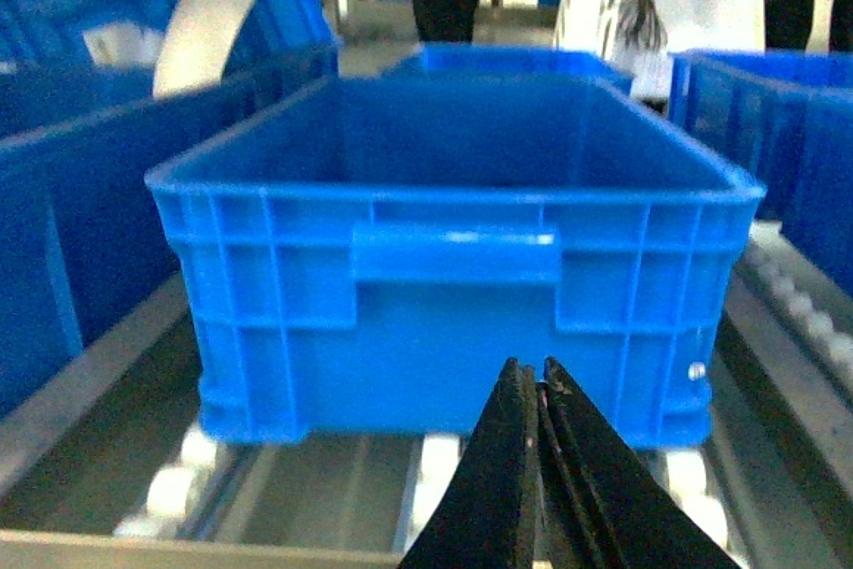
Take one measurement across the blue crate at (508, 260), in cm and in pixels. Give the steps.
Real span: about 29.3 cm
Edge pixels: (180, 257), (732, 263)
Span in the image = sqrt((732 - 180)^2 + (263 - 257)^2) = 552 px
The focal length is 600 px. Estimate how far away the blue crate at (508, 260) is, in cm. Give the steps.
Depth = focal length * real span / span in the image = 600 * 29.3 / 552 = 31.8 cm
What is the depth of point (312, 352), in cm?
33.8
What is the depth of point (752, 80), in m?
0.758
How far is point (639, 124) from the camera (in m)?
0.507
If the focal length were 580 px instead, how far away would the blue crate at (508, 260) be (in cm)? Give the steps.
Depth = focal length * real span / span in the image = 580 * 29.3 / 552 = 30.8 cm
